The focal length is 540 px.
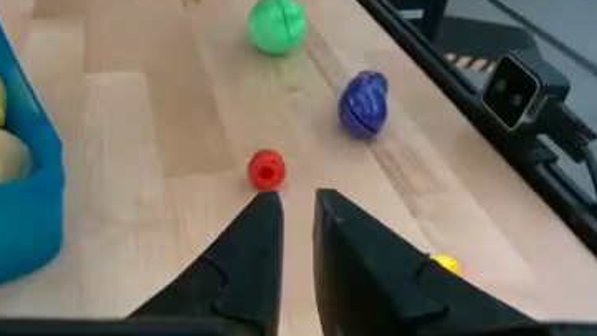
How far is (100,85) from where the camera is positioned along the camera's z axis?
38.6 cm

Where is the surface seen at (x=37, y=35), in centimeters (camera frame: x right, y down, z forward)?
(-22.4, -11.3, 43.1)

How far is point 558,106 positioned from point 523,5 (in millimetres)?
3040

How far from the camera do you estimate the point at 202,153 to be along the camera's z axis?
0.341 m

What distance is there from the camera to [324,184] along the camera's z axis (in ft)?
1.094

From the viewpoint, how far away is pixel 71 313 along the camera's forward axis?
24.2 centimetres

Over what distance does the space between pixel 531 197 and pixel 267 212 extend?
29.9 cm

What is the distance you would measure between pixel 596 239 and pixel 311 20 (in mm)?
307

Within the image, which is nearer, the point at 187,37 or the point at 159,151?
the point at 159,151

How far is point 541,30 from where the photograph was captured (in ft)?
9.203

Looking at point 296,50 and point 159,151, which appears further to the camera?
point 296,50

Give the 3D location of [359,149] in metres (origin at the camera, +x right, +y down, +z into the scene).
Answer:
(0.040, -0.013, 0.365)

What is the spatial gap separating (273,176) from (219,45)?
18.7 cm

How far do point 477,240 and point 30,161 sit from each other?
250mm

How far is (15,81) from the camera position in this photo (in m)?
0.288

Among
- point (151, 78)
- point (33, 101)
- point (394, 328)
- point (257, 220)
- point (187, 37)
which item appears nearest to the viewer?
point (394, 328)

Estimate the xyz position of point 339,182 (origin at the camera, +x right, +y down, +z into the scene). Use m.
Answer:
(0.024, 0.009, 0.337)

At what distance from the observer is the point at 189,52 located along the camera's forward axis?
441mm

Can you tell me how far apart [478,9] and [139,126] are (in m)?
2.945

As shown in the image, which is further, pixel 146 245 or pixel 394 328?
pixel 146 245

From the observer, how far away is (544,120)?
36.8 centimetres

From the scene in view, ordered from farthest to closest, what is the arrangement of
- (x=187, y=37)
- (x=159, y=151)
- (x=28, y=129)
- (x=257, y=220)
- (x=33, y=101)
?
(x=187, y=37), (x=159, y=151), (x=28, y=129), (x=33, y=101), (x=257, y=220)

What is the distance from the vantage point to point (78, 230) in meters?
0.280
